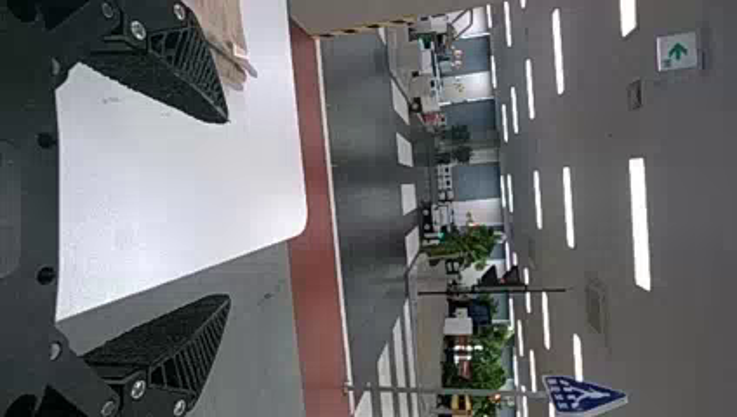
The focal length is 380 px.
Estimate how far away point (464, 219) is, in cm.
1133.0
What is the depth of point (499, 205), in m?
11.09
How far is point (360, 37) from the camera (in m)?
4.61
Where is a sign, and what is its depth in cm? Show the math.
Position in the image: (677, 46)
Edges: (675, 35), (678, 68)
Apparent size = √((678 - 675)² + (68 - 35)²) = 33 px
Physical size ≈ 22.0 cm
Depth = focal length × physical size / apparent size = 380 × 22.0 / 33 = 253.3 cm
